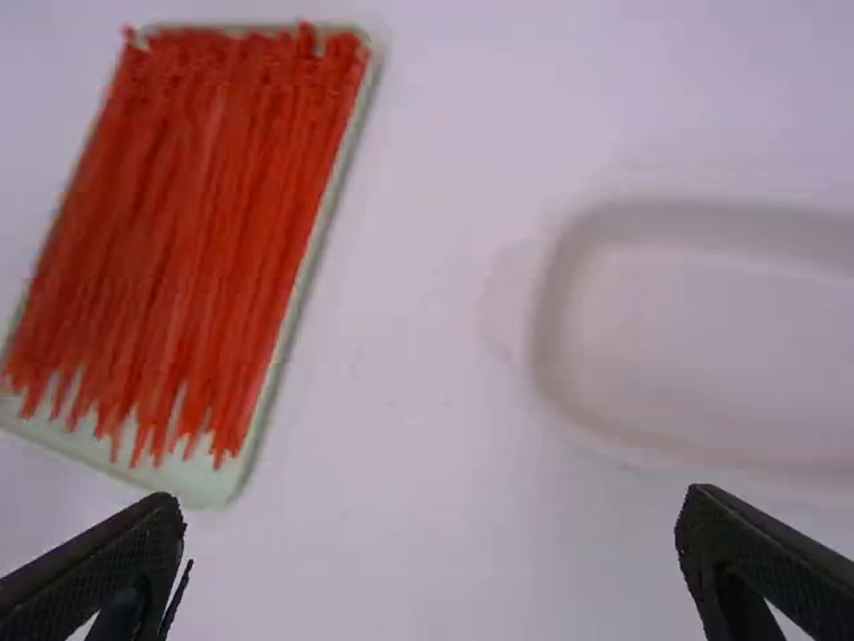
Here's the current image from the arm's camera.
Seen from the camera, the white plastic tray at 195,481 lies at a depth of 356 mm.
